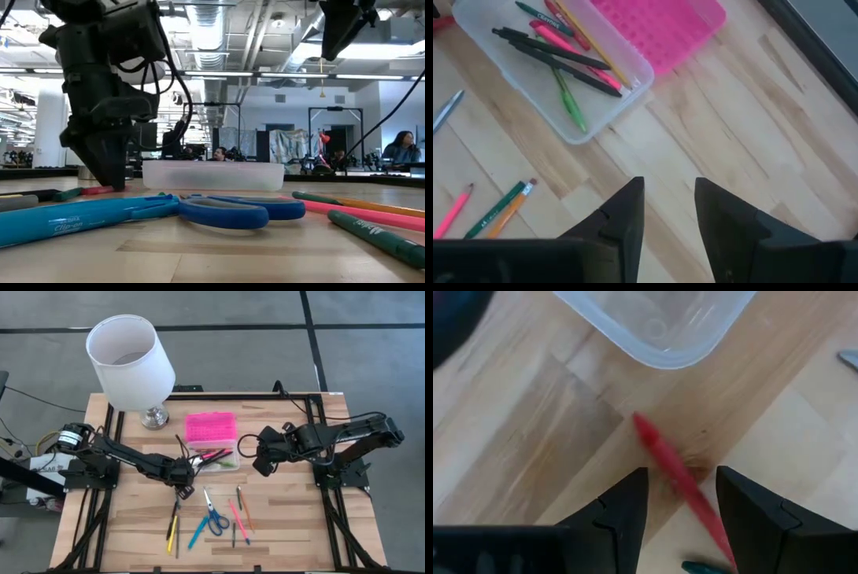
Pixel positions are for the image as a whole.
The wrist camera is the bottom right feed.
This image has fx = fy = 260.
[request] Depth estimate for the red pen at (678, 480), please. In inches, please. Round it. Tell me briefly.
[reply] About 4in from the camera.
